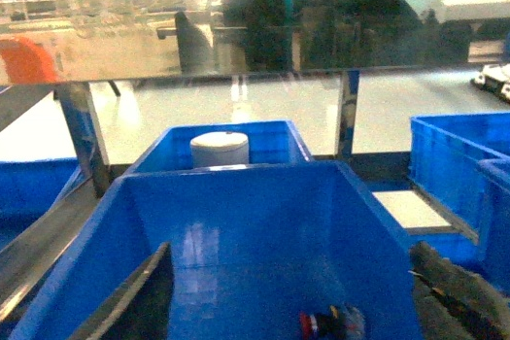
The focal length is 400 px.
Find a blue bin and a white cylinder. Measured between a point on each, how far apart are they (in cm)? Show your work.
Blue bin: at (225, 229), depth ≈ 64.8 cm
White cylinder: at (220, 148), depth ≈ 92.1 cm
Offset across the image ≈ 16.0 cm
Depth offset = 92.1 - 64.8 = 27.3 cm
Distance = √(offset across the image² + depth offset²) = √(16.0² + 27.3²) = 31.6 cm
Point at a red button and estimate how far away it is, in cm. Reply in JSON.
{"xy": [332, 323], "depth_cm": 50.3}
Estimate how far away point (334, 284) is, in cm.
60.1
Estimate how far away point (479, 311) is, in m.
0.073
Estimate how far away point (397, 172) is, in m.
1.075
